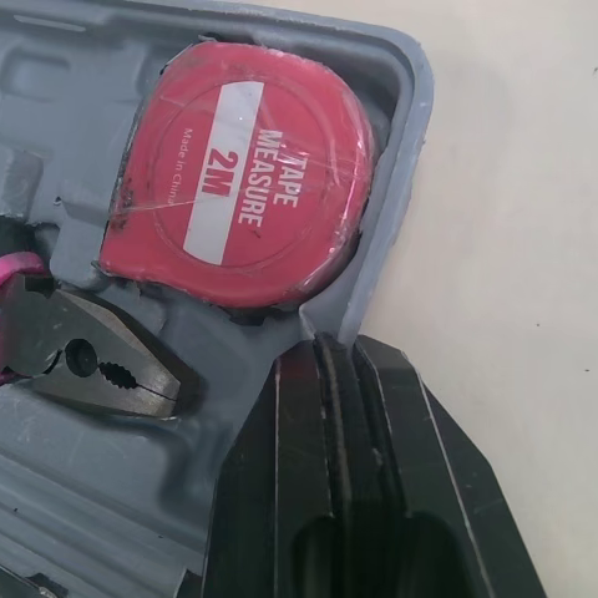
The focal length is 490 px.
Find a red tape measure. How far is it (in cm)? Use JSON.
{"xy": [244, 186], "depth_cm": 9.2}
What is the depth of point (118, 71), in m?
0.117
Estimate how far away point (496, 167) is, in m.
0.108
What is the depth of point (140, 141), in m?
0.099
